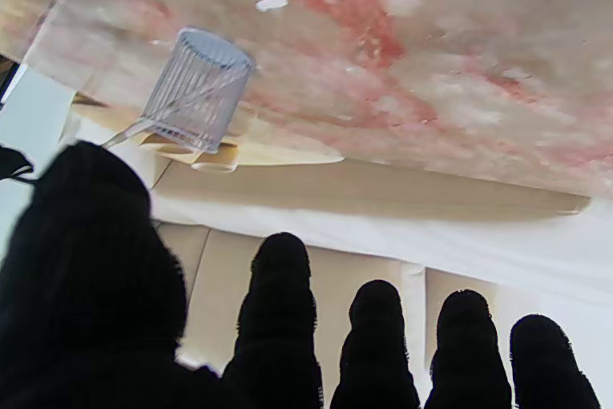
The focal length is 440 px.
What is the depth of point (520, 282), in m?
0.52
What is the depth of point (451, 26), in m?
0.29
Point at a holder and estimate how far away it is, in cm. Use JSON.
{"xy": [198, 91], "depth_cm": 45.9}
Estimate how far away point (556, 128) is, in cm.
38.4
